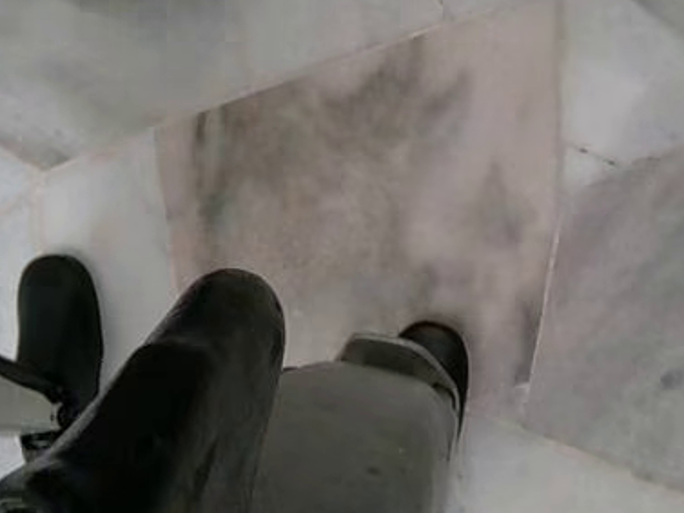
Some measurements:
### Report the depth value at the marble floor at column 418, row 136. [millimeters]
Maybe 616 millimeters.

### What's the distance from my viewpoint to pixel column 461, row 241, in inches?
24.0 inches from the camera.

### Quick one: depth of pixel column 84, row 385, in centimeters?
Pixel column 84, row 385 sits about 61.9 centimeters away.

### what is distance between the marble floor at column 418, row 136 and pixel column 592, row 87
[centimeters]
It's about 15.2 centimeters.

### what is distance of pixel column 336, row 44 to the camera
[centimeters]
I'd estimate 62.8 centimeters.

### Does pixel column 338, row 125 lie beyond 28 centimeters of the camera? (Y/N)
Y.

